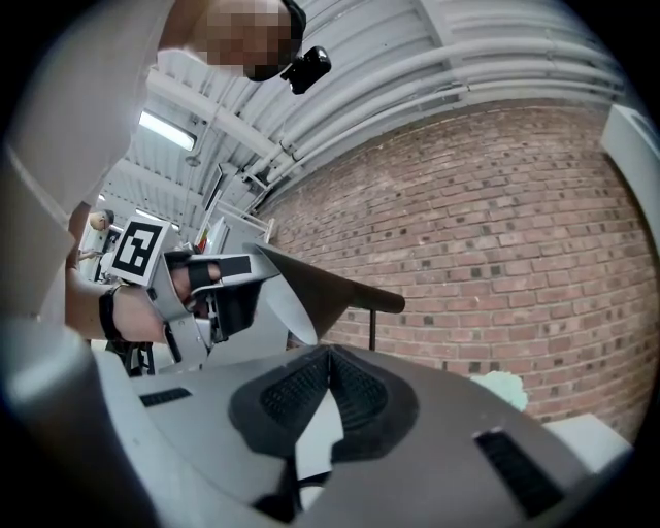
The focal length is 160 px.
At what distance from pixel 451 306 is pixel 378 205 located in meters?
0.643

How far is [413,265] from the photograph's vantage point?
644 mm

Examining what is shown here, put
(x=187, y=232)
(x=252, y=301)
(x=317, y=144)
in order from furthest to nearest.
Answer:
(x=187, y=232) > (x=317, y=144) > (x=252, y=301)

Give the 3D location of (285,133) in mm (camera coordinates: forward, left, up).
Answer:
(1151, 424, 1206)

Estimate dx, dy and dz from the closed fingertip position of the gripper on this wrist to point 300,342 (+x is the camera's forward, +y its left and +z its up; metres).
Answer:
(0.785, 0.182, -0.429)

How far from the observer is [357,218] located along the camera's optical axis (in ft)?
3.048

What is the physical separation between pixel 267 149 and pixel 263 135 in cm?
18.4

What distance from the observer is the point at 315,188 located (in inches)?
53.59

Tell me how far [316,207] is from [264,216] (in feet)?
3.542

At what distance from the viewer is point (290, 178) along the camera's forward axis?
182.0 cm

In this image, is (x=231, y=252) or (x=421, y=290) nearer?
(x=421, y=290)

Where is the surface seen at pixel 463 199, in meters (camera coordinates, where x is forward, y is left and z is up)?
(0.563, -0.613, 0.302)

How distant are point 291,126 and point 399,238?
1.653 metres

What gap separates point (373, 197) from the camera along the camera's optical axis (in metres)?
0.897

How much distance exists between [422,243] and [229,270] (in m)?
0.727

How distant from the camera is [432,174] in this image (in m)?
0.690

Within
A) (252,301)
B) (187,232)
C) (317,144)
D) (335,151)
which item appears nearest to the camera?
(252,301)

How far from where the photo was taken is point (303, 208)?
1.356 metres

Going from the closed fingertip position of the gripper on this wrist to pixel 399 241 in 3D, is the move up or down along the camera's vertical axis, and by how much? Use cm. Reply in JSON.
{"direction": "up", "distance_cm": 16.4}

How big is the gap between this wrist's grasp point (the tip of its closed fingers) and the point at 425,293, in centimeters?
62.0

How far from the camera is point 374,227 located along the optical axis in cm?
83.0

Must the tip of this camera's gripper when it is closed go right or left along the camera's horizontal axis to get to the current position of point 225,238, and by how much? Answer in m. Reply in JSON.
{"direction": "left", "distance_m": 0.507}

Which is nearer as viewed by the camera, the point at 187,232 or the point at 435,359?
the point at 435,359

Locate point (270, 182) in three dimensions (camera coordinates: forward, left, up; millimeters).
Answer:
(1603, 696, 952)

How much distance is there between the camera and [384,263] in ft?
2.412

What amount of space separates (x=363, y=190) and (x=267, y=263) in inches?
38.80

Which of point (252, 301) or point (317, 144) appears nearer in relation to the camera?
point (252, 301)
